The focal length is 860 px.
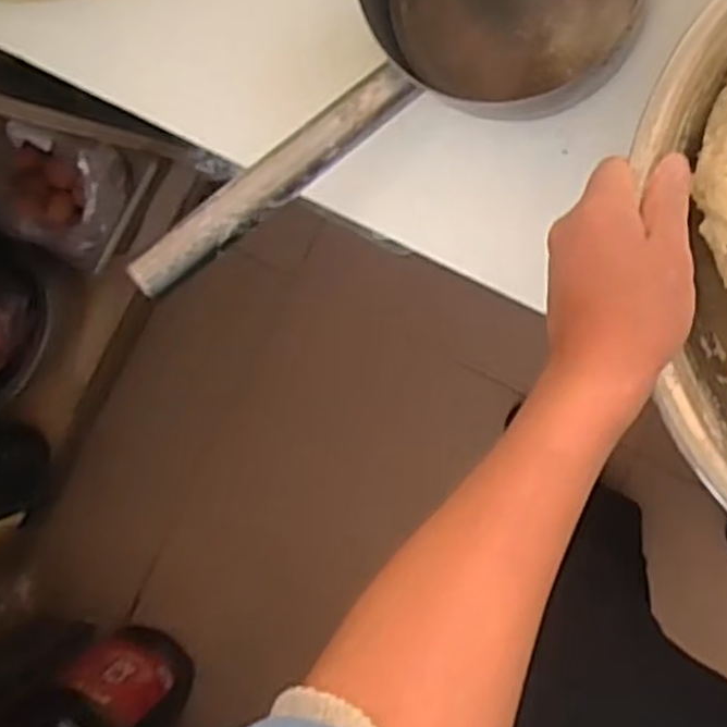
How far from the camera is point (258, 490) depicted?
1473 mm

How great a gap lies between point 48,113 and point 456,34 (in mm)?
619

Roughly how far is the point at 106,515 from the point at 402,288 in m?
0.523

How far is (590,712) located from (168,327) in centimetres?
92.8

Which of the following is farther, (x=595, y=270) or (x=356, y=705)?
(x=595, y=270)

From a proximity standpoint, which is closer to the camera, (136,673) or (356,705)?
(356,705)

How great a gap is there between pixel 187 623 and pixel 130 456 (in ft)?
0.856

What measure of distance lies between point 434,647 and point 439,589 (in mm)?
20

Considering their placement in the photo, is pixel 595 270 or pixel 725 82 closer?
pixel 595 270

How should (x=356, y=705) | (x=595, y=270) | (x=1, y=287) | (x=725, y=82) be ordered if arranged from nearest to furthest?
(x=356, y=705), (x=595, y=270), (x=725, y=82), (x=1, y=287)

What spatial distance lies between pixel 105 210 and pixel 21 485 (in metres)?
0.421

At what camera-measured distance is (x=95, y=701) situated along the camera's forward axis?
127.5 cm

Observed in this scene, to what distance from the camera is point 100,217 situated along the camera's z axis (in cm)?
112.6

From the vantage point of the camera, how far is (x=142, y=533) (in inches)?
56.99

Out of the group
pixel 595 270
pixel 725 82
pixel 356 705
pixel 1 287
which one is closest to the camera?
pixel 356 705

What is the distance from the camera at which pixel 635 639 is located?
0.725 m

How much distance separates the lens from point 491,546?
1.199 feet

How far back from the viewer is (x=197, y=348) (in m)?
1.412

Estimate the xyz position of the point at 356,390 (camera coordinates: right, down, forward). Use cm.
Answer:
(0.0, 3.2, 145.1)

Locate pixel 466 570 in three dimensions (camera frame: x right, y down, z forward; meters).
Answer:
(0.043, 0.078, 0.360)

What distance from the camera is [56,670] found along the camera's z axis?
1.341 m

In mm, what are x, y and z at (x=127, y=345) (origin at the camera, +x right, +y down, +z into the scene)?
(-325, -42, 1384)

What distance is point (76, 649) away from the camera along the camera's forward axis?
1.374 m
